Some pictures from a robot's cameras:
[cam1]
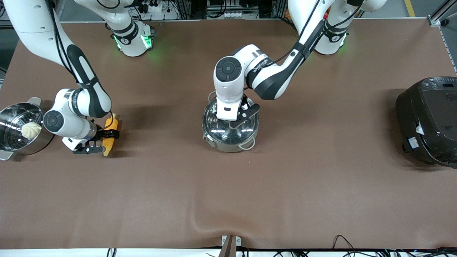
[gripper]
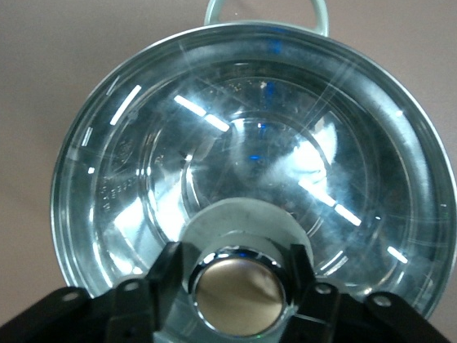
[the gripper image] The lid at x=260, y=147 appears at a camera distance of 244 millimeters.
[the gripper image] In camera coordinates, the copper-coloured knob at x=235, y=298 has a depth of 135 millimeters.
